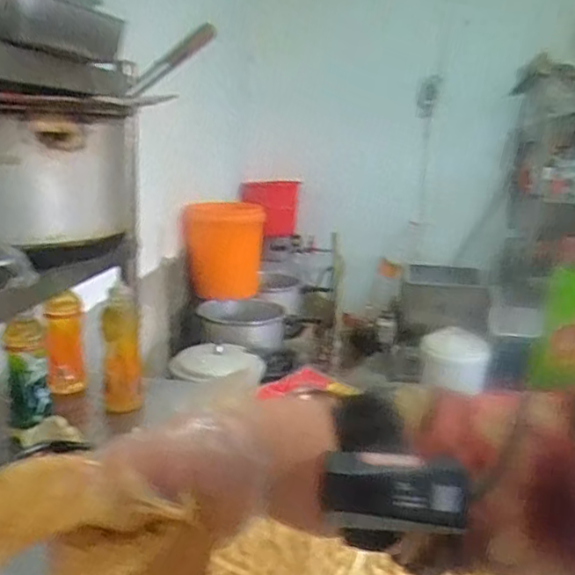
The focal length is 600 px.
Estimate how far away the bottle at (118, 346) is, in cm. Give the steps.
Edges: (118, 281), (123, 413)
Physical size ≈ 23.5 cm
Apparent size = √((123 − 118)² + (413 − 281)²) = 132 px
Distance = focal length × physical size ÷ apparent size = 600 × 23.5 ÷ 132 = 106.8 cm
